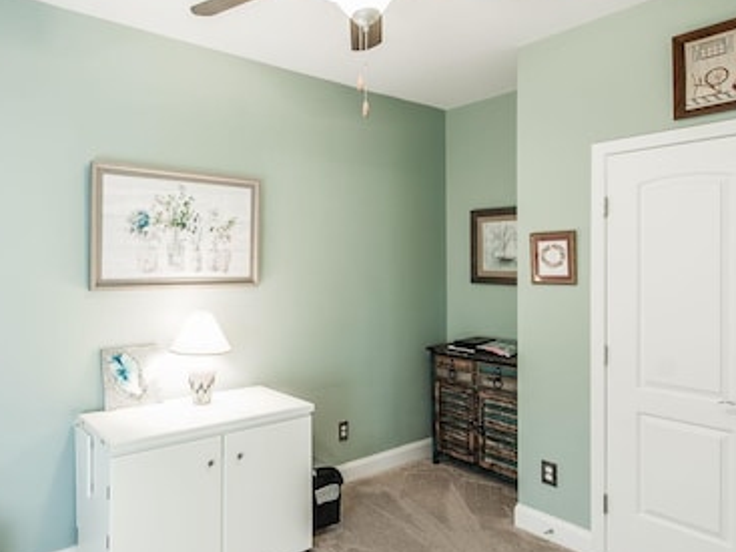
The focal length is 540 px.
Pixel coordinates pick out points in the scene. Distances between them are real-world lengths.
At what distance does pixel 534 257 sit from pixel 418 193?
3.85ft

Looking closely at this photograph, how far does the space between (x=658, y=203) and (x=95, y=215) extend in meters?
2.55

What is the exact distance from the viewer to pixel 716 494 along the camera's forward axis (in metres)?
2.62

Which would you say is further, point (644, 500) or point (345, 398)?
point (345, 398)

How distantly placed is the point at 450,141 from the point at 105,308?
288cm

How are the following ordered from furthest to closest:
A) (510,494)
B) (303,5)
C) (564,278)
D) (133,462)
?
1. (510,494)
2. (564,278)
3. (303,5)
4. (133,462)

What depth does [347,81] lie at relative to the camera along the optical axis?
137 inches

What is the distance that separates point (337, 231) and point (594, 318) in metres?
1.50

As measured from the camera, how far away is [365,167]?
367 centimetres

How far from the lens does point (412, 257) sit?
402 centimetres

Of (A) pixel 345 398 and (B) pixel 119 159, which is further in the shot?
(A) pixel 345 398

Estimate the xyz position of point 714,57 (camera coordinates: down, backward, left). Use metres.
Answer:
(-0.91, -2.56, -1.38)

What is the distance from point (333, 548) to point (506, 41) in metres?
2.78

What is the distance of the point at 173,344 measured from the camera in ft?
8.26

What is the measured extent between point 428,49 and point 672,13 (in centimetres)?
106

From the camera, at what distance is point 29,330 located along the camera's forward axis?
2147 mm

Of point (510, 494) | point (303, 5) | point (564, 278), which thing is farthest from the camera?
point (510, 494)

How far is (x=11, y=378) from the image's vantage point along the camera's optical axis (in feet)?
6.85

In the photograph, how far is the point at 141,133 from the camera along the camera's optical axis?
2.50 m

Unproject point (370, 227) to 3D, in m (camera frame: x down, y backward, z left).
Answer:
(-0.33, -3.71, 0.02)

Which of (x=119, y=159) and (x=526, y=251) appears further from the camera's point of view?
(x=526, y=251)

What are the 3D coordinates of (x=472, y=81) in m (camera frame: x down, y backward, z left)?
(-1.25, -3.66, -0.62)

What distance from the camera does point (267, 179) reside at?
3093mm
